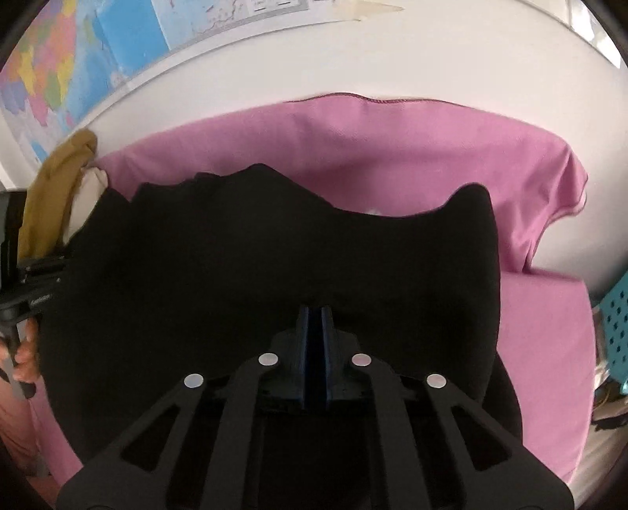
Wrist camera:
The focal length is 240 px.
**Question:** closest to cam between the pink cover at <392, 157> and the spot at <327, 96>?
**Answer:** the spot at <327, 96>

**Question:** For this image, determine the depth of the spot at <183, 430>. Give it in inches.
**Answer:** 1.8 inches

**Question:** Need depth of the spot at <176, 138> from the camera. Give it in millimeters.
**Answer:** 207 millimeters

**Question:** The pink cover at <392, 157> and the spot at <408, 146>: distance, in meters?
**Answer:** 0.017 meters

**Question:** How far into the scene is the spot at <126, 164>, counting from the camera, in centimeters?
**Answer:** 24.1 centimeters

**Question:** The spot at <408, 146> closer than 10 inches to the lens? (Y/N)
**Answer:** Y

